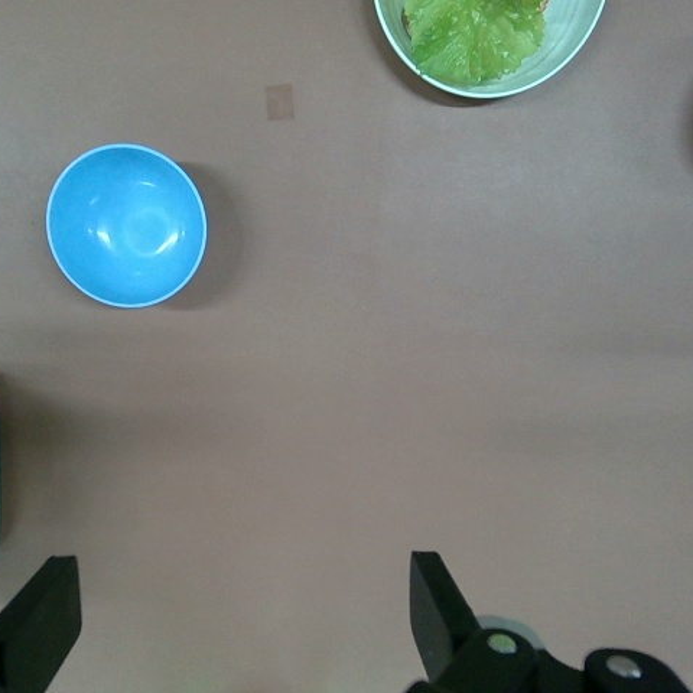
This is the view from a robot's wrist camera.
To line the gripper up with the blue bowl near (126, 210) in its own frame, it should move 13.4 cm to the left and 16.2 cm up.
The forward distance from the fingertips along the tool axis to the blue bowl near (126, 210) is 36.3 cm.
